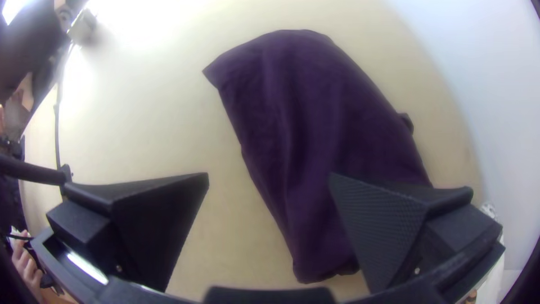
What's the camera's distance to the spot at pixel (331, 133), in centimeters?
About 15.5 cm.
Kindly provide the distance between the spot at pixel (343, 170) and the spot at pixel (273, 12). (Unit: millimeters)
About 268 mm.
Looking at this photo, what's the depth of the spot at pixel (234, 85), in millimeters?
About 190 mm.
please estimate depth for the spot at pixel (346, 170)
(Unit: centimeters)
About 14.8 cm.
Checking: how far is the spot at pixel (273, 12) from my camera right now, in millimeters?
About 278 mm.
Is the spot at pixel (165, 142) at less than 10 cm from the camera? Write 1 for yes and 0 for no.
0
